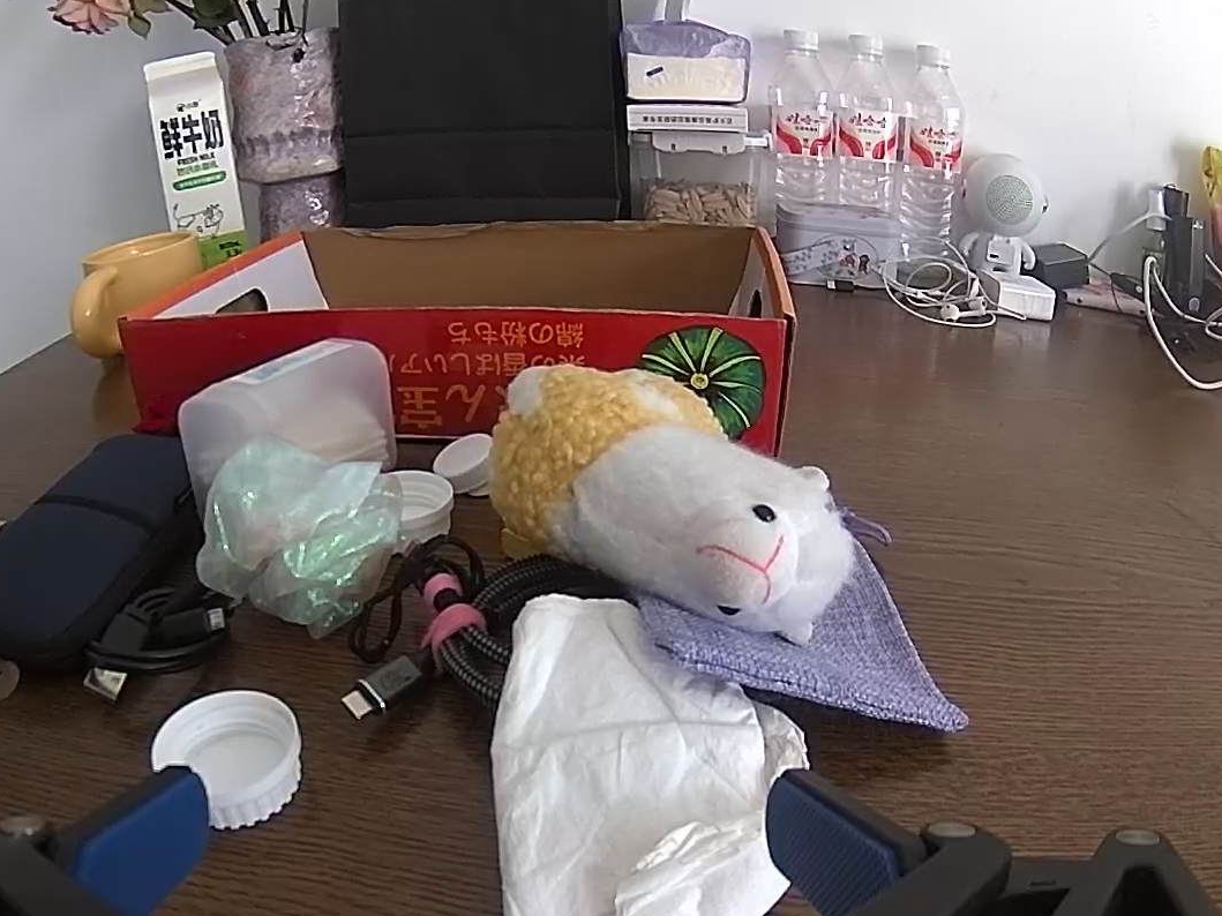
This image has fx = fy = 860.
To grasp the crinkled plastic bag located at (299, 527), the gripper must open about 5.9 centimeters.
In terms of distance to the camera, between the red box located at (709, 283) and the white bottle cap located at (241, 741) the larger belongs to the red box.
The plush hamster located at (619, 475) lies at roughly 23.5 centimeters from the camera.
